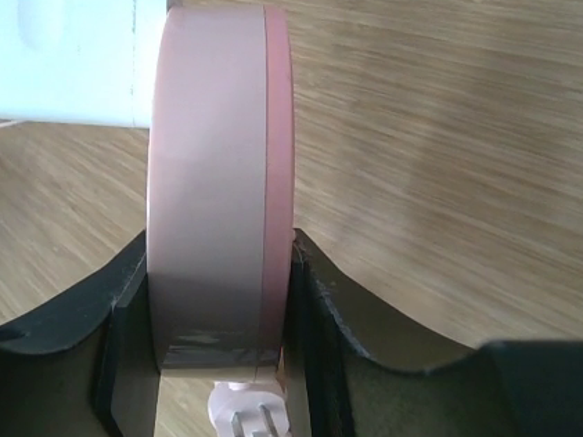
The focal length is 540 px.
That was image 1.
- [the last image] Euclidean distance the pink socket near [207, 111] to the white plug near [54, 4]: 52 millimetres
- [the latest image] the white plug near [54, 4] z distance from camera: 119 millimetres
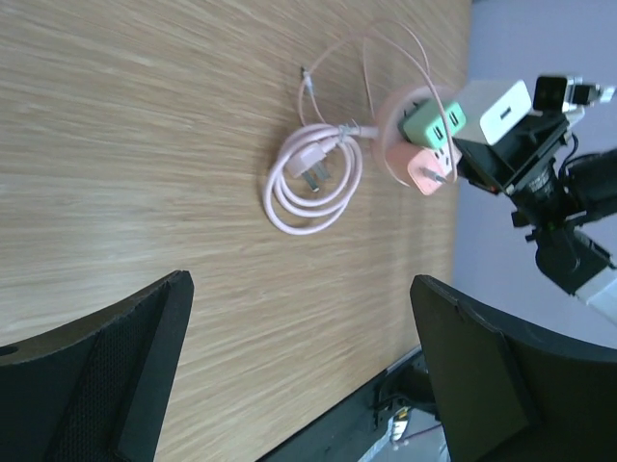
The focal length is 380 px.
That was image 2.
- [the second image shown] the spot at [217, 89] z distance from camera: 299 millimetres
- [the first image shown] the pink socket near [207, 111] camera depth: 103 millimetres
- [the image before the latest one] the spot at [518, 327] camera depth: 212 millimetres
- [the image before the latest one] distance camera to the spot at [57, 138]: 414 millimetres
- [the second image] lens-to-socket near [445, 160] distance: 367 millimetres
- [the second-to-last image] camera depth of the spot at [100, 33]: 122 millimetres
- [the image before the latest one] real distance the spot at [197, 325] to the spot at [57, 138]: 356 millimetres
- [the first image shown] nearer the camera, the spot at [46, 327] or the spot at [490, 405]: The spot at [490, 405]
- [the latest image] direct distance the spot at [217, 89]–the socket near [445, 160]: 221 millimetres
